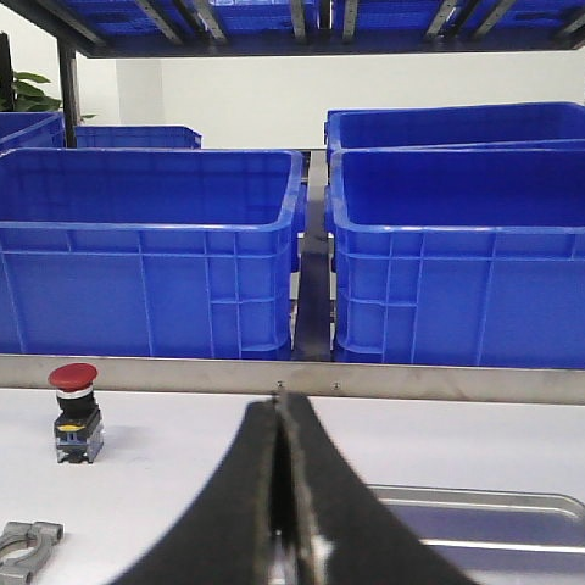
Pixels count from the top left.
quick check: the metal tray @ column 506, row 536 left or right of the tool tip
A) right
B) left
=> A
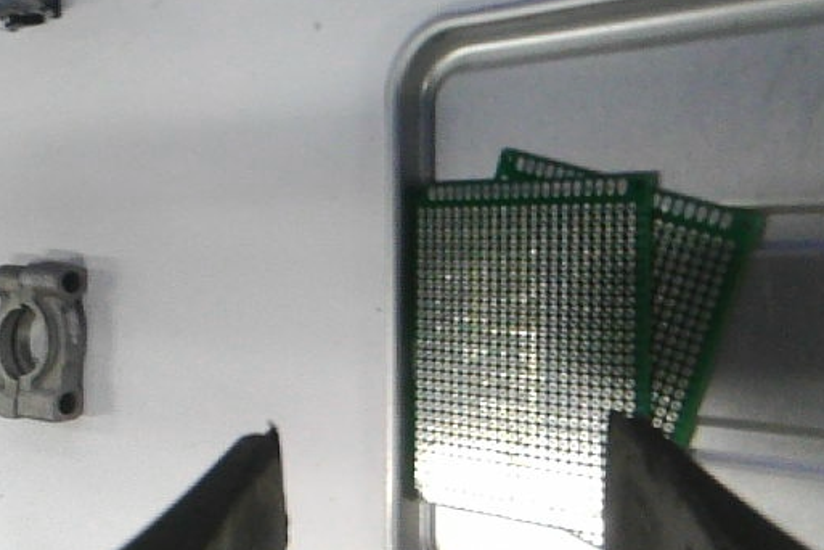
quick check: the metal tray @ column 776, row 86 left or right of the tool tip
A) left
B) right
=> B
